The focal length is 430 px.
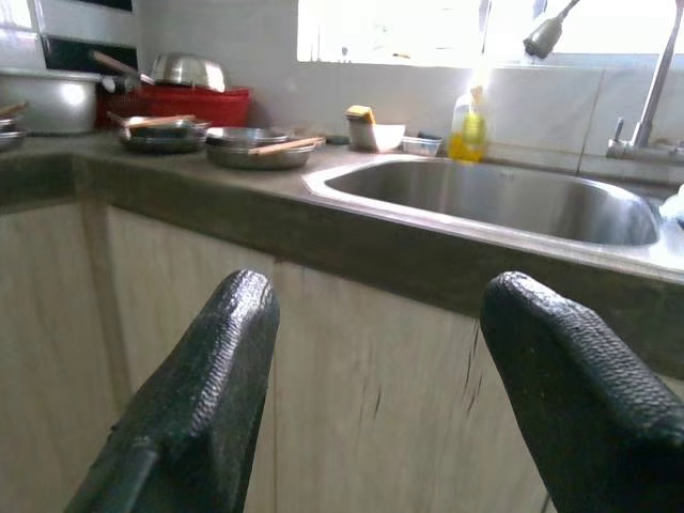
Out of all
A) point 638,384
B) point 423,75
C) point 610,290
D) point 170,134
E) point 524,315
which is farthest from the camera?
point 423,75

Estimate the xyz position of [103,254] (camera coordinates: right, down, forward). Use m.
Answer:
(-0.470, 0.010, 0.848)

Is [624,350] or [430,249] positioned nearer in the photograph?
[624,350]

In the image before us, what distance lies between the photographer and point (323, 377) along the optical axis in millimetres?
610

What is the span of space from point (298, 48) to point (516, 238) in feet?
2.937

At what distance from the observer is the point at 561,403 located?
0.070 meters

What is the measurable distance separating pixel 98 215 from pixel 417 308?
25.12 inches

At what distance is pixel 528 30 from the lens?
2.069ft

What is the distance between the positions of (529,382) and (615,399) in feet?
0.074

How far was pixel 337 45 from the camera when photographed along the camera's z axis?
4.036ft

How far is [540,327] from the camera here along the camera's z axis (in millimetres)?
77

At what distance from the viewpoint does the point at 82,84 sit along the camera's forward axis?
911 mm

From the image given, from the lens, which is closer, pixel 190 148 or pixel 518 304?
pixel 518 304

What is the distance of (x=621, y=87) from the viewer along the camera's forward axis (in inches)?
30.73

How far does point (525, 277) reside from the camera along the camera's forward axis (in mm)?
92

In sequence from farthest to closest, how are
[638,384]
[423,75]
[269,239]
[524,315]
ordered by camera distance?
[423,75], [269,239], [524,315], [638,384]

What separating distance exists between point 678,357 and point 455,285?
0.190 metres

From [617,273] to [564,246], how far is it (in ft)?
0.189

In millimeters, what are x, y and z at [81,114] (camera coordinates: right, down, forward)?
(-561, -291, 929)

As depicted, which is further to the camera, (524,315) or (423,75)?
(423,75)

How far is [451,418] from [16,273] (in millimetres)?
739

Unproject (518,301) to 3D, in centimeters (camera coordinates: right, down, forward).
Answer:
(3.5, 1.0, 8.6)

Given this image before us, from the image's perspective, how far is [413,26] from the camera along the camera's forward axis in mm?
1119
